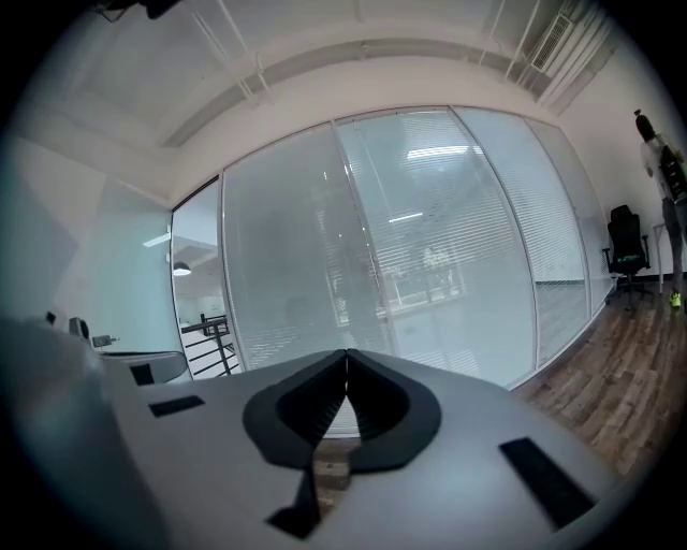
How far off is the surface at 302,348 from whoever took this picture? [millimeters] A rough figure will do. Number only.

1035

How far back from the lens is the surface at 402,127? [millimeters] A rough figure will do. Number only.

1015

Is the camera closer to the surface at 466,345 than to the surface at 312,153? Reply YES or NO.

YES

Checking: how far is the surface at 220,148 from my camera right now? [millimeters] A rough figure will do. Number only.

1269

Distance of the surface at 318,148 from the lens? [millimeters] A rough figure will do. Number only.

1102

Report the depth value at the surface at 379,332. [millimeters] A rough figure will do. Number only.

968

